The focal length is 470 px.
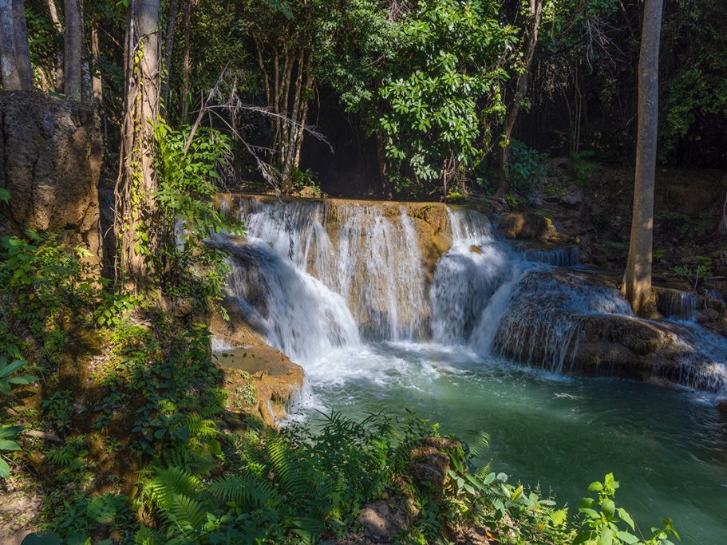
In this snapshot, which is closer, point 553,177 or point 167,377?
point 167,377

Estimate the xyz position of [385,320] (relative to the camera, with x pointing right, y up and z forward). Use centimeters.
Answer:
(48, -103, 1010)

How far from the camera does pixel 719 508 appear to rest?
4.71 meters

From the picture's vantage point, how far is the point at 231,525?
8.63 ft

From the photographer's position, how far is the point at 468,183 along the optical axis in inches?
587

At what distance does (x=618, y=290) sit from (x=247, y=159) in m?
12.0

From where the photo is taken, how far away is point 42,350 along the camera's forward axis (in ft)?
12.3

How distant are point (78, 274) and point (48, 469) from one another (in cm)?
177

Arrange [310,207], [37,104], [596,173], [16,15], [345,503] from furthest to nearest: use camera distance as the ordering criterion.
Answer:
[596,173] → [310,207] → [16,15] → [37,104] → [345,503]

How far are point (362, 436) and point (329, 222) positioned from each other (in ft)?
22.5

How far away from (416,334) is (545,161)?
350 inches

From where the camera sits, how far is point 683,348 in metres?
7.86

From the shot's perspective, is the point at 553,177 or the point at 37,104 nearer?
the point at 37,104

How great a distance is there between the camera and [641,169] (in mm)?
9032

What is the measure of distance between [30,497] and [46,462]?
23 cm

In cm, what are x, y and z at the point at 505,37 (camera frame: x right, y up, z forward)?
(373, 618, 1230)

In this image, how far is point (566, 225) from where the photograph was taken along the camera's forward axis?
13.7 m

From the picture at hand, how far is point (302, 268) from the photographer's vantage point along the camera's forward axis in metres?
9.93

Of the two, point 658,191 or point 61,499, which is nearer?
point 61,499

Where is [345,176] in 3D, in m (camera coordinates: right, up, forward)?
(-0.71, 3.87, 19.04)

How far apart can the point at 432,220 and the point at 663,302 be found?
197 inches

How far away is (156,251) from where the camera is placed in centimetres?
476

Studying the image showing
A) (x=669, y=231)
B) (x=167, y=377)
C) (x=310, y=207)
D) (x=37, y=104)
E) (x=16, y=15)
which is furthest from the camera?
(x=669, y=231)
